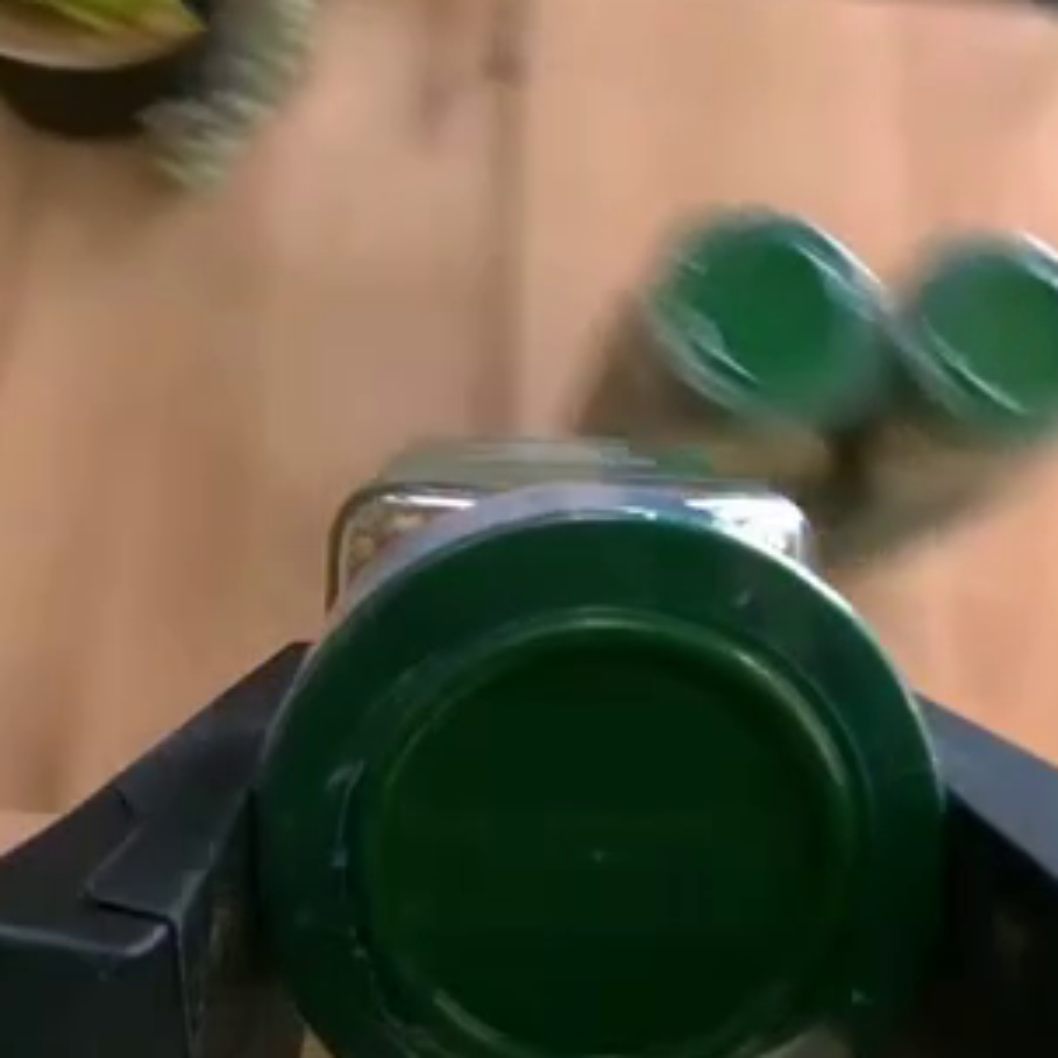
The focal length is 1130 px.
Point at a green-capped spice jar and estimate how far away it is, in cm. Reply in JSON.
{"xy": [598, 808], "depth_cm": 7.2}
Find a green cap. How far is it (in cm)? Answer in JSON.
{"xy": [762, 298], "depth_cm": 21.6}
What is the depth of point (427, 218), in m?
0.387
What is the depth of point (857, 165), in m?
0.353
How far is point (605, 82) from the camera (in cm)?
35.7
